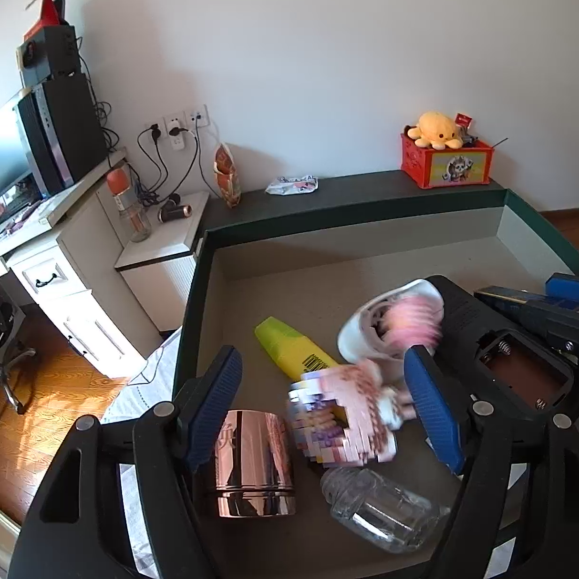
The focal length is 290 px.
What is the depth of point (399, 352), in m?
0.134
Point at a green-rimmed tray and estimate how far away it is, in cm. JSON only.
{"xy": [351, 207], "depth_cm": 22.7}
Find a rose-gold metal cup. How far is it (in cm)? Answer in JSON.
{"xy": [253, 465], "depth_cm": 10.3}
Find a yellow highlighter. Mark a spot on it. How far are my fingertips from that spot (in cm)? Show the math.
Where the fingertips would meet: pixel (319, 349), depth ≈ 13.1 cm
Yellow highlighter: pixel (294, 348), depth ≈ 17.5 cm
Ahead = object depth - fingertip depth = 17.5 - 13.1 = 4.4 cm
Right of the fingertips ≈ -1.5 cm
Down from the fingertips ≈ 1.1 cm
Straight-line distance = √(ahead² + right² + down²) = √(4.4² + (-1.5)² + 1.1²) = 4.8 cm
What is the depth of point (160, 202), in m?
1.035
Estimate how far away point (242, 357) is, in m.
0.191
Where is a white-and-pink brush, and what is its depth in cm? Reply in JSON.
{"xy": [394, 322], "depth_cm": 14.0}
